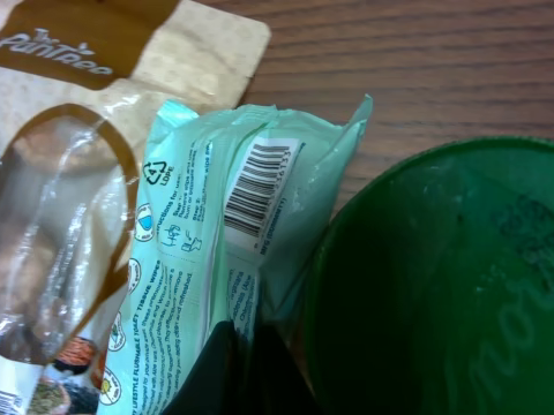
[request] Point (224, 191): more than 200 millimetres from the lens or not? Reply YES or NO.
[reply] NO.
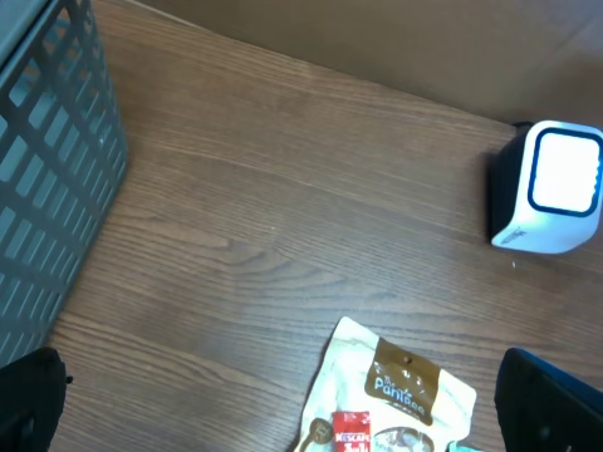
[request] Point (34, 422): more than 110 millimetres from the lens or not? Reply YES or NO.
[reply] NO.
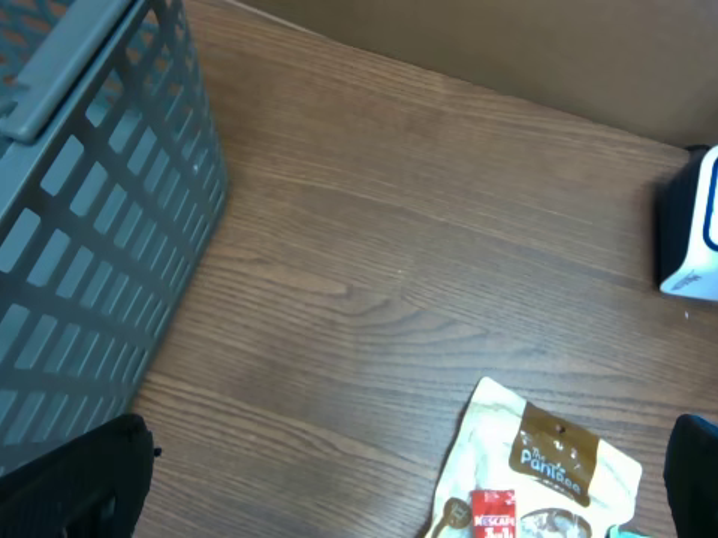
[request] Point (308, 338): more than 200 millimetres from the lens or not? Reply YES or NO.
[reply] YES.
